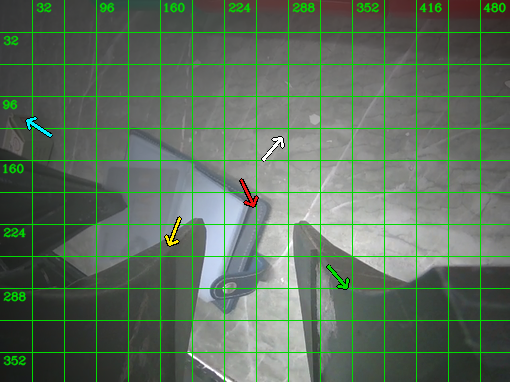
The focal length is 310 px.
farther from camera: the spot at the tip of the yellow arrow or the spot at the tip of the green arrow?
spot at the tip of the yellow arrow
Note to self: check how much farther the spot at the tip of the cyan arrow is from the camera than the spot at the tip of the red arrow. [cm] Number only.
17.2
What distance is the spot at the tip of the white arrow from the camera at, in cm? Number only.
21.2
